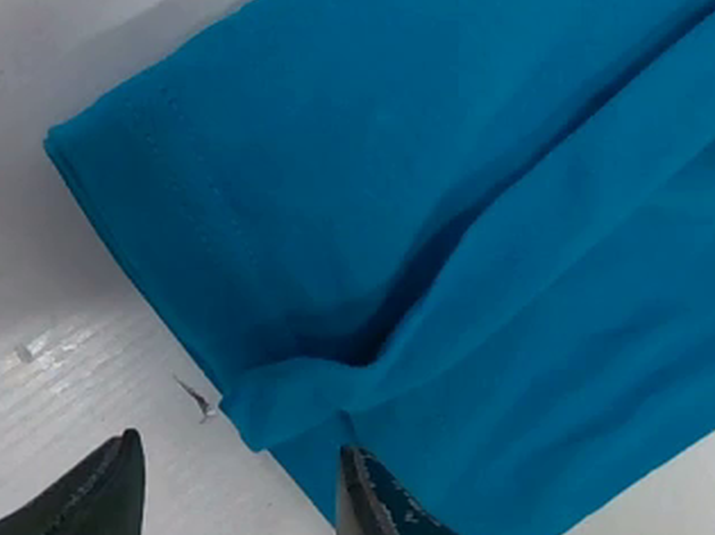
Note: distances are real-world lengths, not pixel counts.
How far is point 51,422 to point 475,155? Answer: The 3D distance between point 51,422 and point 475,155 comes to 10.8 cm.
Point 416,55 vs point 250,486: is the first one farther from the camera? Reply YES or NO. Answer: NO
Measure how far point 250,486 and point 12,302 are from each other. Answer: The direct distance between point 250,486 and point 12,302 works out to 7.3 cm.
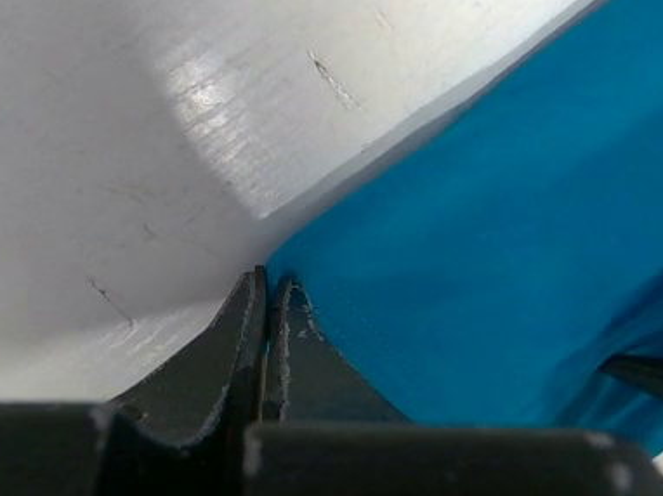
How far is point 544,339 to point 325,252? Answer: The 3D distance between point 544,339 and point 325,252 comes to 7.6 cm.
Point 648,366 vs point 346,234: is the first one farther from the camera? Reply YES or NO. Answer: YES
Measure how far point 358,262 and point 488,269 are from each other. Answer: The direct distance between point 358,262 and point 488,269 works out to 3.7 cm.
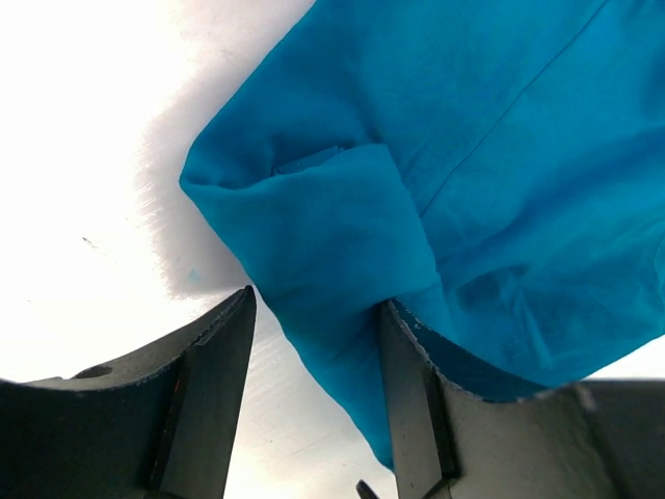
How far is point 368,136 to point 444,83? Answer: The 3D distance between point 368,136 and point 444,83 comes to 3.2 cm.
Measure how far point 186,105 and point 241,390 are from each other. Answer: The direct distance between point 186,105 and point 241,390 works out to 9.2 cm.
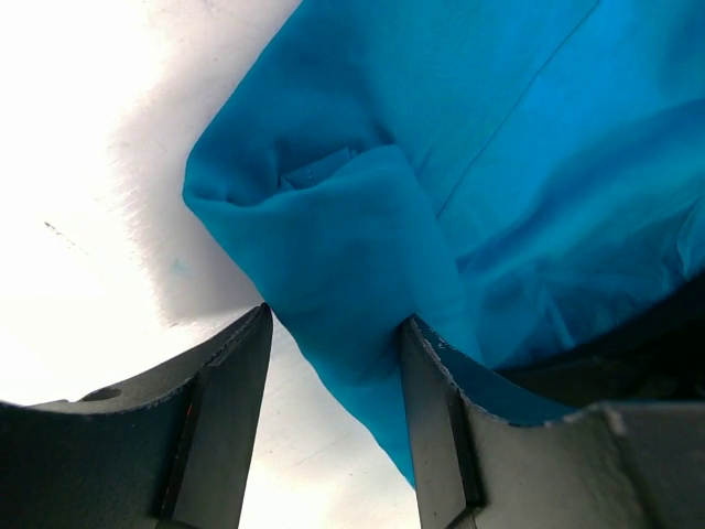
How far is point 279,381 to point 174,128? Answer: The 3D distance between point 279,381 and point 174,128 comes to 10.5 cm.
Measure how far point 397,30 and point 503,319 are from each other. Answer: The direct distance between point 397,30 and point 503,319 works out to 12.4 cm.
